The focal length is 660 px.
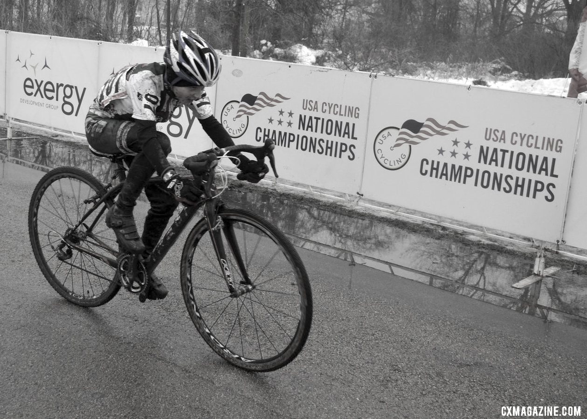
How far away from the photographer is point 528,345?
4656 mm

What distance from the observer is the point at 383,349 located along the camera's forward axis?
14.4ft

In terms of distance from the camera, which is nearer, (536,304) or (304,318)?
(304,318)

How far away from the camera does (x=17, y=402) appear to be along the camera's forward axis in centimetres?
343

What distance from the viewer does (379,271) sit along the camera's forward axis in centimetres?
617

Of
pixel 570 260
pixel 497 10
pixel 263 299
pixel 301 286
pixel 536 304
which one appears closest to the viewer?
pixel 301 286

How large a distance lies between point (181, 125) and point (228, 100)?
103 centimetres

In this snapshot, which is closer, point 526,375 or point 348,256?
point 526,375

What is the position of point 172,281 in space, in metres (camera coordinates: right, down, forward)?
(-0.98, 0.58, 5.32)

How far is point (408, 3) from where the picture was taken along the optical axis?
116 ft

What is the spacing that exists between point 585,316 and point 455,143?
270cm

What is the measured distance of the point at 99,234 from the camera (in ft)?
15.0

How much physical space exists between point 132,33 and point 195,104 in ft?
88.9

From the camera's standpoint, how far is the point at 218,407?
11.4 ft

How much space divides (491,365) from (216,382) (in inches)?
70.8

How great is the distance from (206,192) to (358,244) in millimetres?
3618

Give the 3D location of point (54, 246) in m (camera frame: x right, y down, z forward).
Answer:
(-1.78, 0.27, 4.89)

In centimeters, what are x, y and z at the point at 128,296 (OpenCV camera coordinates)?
(-124, 65, 495)

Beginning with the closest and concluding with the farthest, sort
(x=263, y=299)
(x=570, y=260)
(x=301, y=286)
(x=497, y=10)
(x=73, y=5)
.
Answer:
(x=301, y=286) → (x=263, y=299) → (x=570, y=260) → (x=73, y=5) → (x=497, y=10)

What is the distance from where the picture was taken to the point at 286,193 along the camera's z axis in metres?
9.09

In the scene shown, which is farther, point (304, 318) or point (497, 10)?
point (497, 10)

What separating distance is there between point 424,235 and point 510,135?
145 centimetres

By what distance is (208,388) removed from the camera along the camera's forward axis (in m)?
3.66
